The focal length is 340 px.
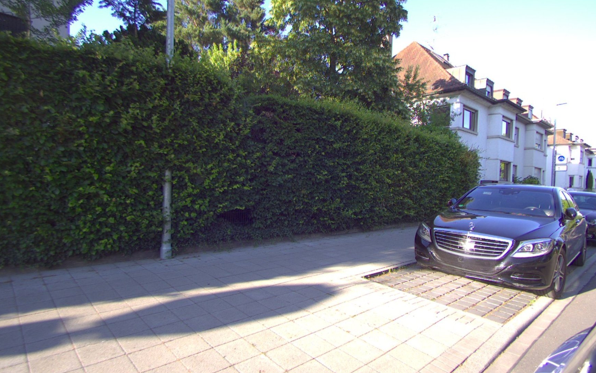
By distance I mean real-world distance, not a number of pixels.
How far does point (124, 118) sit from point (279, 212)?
3483 mm

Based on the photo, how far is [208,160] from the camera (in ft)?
19.1

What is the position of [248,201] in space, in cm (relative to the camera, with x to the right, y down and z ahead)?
(-94, 27, 648)

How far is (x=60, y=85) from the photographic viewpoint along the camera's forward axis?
425cm

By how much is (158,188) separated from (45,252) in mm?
1703

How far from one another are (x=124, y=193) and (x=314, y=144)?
3.97 meters

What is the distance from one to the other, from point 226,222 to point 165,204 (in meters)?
1.34

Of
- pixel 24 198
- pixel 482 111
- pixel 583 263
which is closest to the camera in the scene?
pixel 24 198

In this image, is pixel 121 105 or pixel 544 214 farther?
pixel 544 214

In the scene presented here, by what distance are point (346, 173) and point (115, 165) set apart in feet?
16.5

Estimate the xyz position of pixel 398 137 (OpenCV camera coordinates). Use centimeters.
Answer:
(275, -130, 957)

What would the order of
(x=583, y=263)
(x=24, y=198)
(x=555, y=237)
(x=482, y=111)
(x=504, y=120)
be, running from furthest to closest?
(x=504, y=120) > (x=482, y=111) > (x=583, y=263) > (x=555, y=237) > (x=24, y=198)

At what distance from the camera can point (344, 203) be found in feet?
27.8

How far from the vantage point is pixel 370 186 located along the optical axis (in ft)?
29.1

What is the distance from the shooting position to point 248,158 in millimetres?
6418

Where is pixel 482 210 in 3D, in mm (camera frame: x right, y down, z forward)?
(3047, 380, 5830)

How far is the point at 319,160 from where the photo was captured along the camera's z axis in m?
7.55

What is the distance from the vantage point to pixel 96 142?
457cm

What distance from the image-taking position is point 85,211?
15.1ft

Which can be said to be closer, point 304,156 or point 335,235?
point 304,156

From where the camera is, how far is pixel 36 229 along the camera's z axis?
4.28 metres

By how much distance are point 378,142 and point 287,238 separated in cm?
353

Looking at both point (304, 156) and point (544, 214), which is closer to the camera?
point (544, 214)
